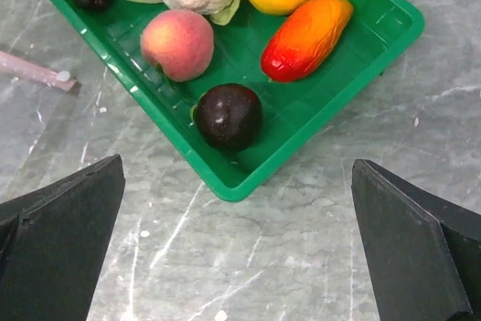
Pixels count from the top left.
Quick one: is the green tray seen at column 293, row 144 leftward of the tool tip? no
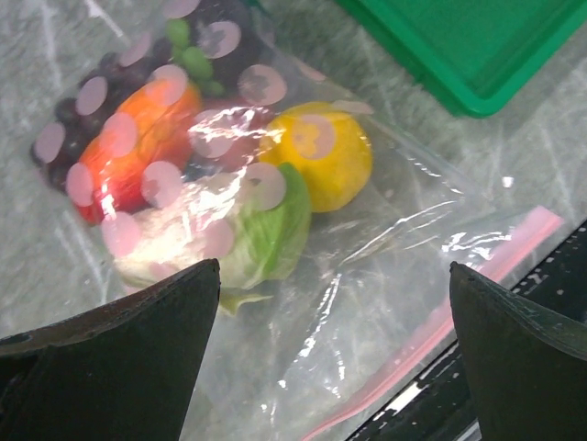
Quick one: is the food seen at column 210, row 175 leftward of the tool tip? yes
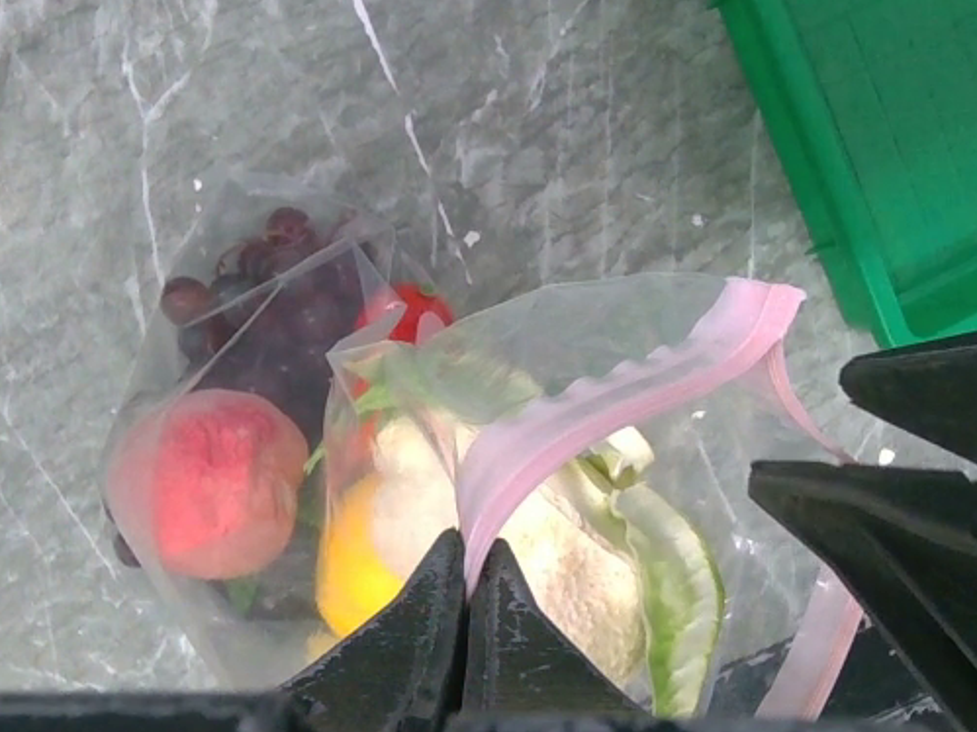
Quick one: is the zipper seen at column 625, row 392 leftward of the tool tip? no
